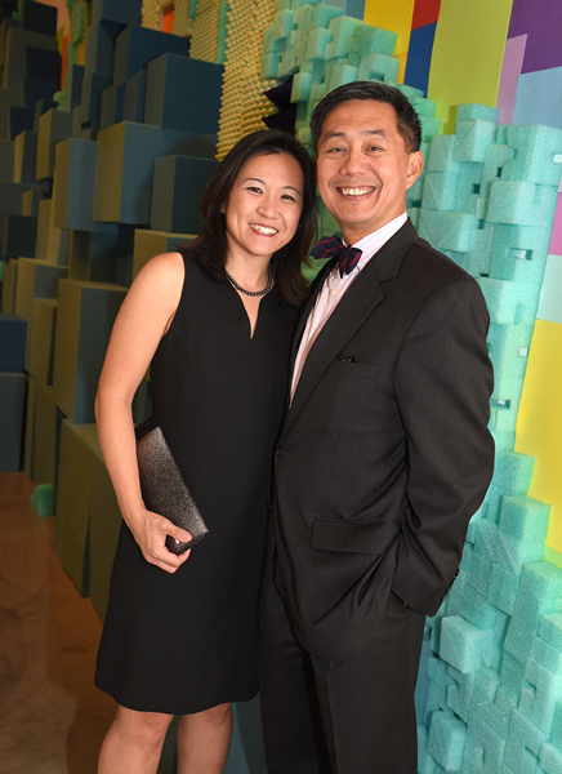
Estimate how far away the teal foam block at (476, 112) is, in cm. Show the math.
Edges: (456, 113), (497, 113)
Physical span ≈ 8.6 cm
Span in the image = 497 - 456 = 41 px
Focal length ≈ 760 px
Depth = focal length × physical span / span in the image = 760 × 8.6 / 41 = 159.4 cm
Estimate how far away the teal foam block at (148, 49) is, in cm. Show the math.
Edges: (113, 72), (188, 39)
Physical span ≈ 38.8 cm
Span in the image = √((188 - 113)² + (72 - 39)²) = 82 px
Depth = focal length × physical span / span in the image = 760 × 38.8 / 82 = 359.6 cm
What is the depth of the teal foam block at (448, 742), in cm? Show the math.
Edges: (450, 713), (442, 768)
Physical span ≈ 11.9 cm
Span in the image = √((450 - 442)² + (768 - 713)²) = 56 px
Depth = focal length × physical span / span in the image = 760 × 11.9 / 56 = 161.5 cm
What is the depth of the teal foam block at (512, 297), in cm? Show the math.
Edges: (482, 292), (539, 292)
Physical span ≈ 11.2 cm
Span in the image = 539 - 482 = 57 px
Depth = focal length × physical span / span in the image = 760 × 11.2 / 57 = 149.3 cm
